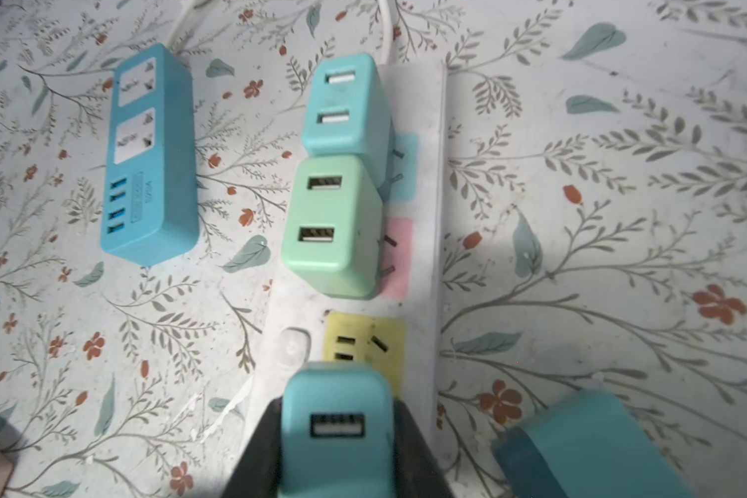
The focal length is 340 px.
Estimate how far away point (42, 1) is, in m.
0.438
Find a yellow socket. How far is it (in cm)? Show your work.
Location: (364, 343)
Edges: (323, 350), (403, 359)
Span in pixels = sqrt((403 - 323)^2 + (359 - 350)^2) = 81 px
Actual span: about 3.4 cm
Distance = focal length * actual span / span in pixels = 340 * 3.4 / 81 = 14.3 cm
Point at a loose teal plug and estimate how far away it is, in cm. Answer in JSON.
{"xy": [592, 464], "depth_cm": 10.8}
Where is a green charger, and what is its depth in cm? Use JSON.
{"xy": [334, 227], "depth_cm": 11.0}
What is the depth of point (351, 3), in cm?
25.4
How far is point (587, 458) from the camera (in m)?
0.108
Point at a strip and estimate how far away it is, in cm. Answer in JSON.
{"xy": [429, 195], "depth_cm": 15.1}
